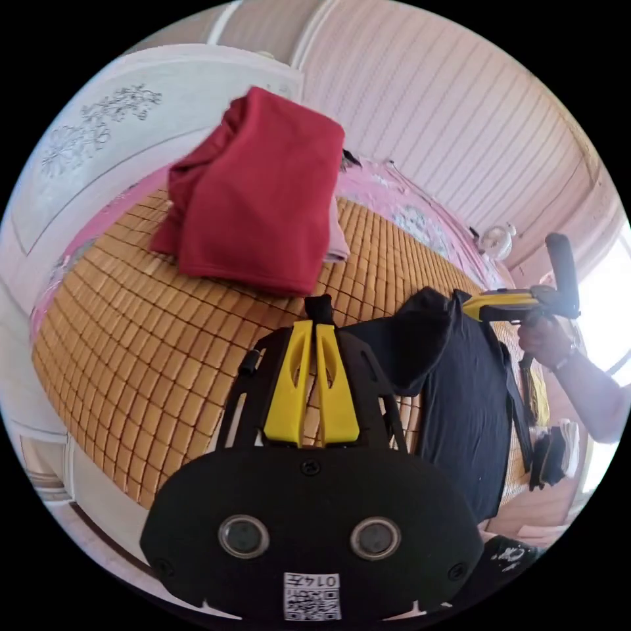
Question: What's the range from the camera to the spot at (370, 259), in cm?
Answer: 37.6

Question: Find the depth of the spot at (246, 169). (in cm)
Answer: 17.3

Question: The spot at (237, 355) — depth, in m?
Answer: 0.214

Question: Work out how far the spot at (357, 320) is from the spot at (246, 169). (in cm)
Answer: 26.9

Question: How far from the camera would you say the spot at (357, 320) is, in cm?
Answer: 29.3

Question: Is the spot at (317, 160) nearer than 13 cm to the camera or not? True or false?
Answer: false

